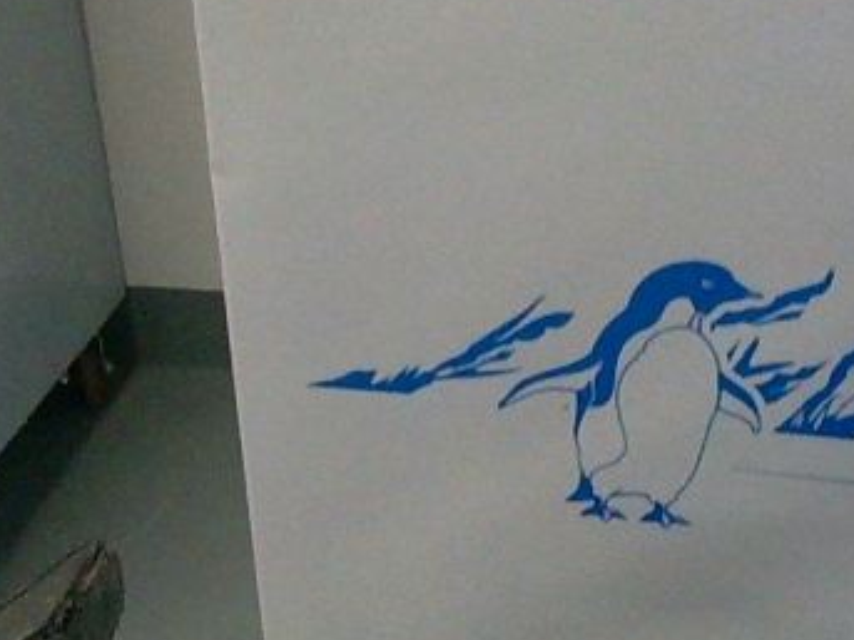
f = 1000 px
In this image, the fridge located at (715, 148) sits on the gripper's right.
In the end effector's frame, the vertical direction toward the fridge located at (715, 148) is down.
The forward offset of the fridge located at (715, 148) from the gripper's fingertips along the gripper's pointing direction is 25.8 centimeters.
